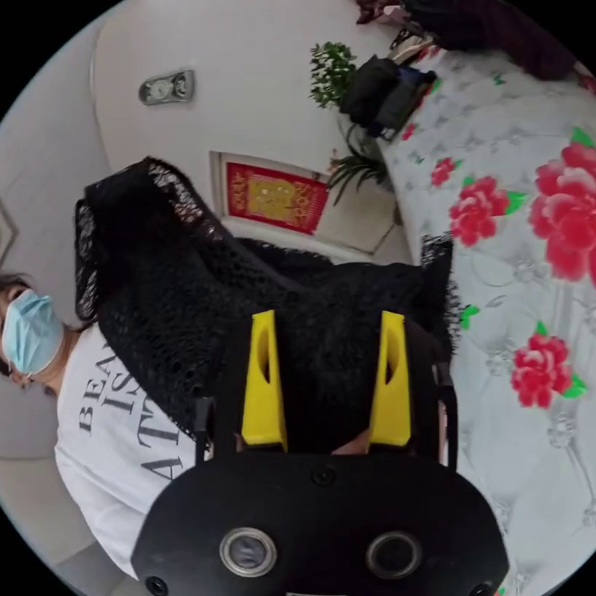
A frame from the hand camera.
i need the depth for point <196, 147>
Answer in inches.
Around 60.3 inches

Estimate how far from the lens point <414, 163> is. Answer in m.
Around 0.487 meters

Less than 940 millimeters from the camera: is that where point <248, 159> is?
No

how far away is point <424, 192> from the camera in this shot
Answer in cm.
Around 42.5 centimeters

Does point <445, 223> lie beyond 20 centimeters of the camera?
Yes

